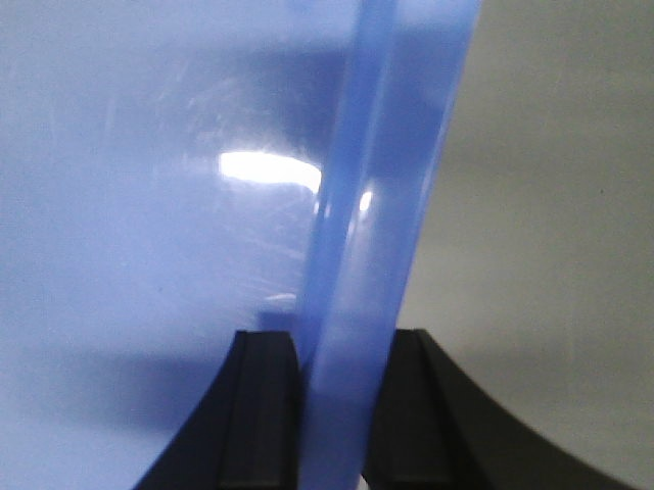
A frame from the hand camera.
Operator: Check which of point 17,288 and point 420,405 is farther from the camera.
Robot: point 17,288
Operator: Camera distance of point 108,34?
Robot: 0.135 metres
Operator: Estimate depth: point 162,28.
Robot: 0.137 metres
Operator: How much farther from the viewer is point 226,313 than point 407,173?
Robot: 0.044 metres
Operator: Please determine how far apart point 420,405 and point 226,313 are.
Robot: 0.078 metres
Operator: Estimate the camera's range to point 329,332.
Robot: 0.093 metres
